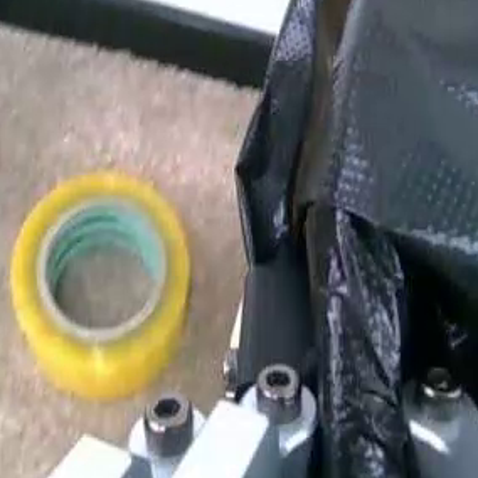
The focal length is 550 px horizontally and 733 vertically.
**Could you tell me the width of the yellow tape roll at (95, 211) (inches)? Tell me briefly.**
Approximately 4.7 inches.

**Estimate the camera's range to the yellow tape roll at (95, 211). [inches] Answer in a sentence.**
Its depth is about 16.0 inches.

